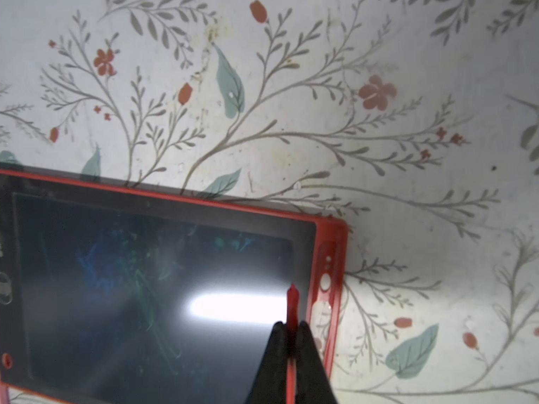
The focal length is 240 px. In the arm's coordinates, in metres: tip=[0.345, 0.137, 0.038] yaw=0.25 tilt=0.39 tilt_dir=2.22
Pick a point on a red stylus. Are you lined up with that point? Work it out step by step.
Red stylus: at (292, 300)
Where the gripper would land: (303, 301)
Error right in the image ~ -0.002 m
Error up in the image ~ 0.011 m
Image right, in the arm's axes = (cos(yaw), sin(yaw)) = (cos(0.25), sin(0.25)) = (0.969, 0.247)
Image up, in the arm's axes = (-sin(yaw), cos(yaw)) = (-0.247, 0.969)
Move = error right * image right + error up * image up = -0.002 * (0.969, 0.247) + 0.011 * (-0.247, 0.969) = (-0.005, 0.010) m
Goal = tip + move = (0.345, 0.137) + (-0.005, 0.010) = (0.340, 0.147) m
Length of the move = sqrt((-0.005)**2 + 0.010**2) = 0.011 m
Lined up (within 0.02 m)? 0.011 < 0.02, so yes
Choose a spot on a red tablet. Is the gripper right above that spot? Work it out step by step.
Red tablet: at (112, 286)
Where the gripper would land: (303, 301)
Error right in the image ~ -0.114 m
Error up in the image ~ -0.002 m
Image right, in the arm's axes = (cos(yaw), sin(yaw)) = (cos(0.25), sin(0.25)) = (0.969, 0.247)
Image up, in the arm's axes = (-sin(yaw), cos(yaw)) = (-0.247, 0.969)
Move = error right * image right + error up * image up = -0.114 * (0.969, 0.247) + (-0.002) * (-0.247, 0.969) = (-0.110, -0.030) m
Goal = tip + move = (0.345, 0.137) + (-0.110, -0.030) = (0.235, 0.107) m
Length of the move = sqrt((-0.110)**2 + (-0.030)**2) = 0.114 m
Lined up (within 0.02 m)? 0.114 >= 0.02, so no
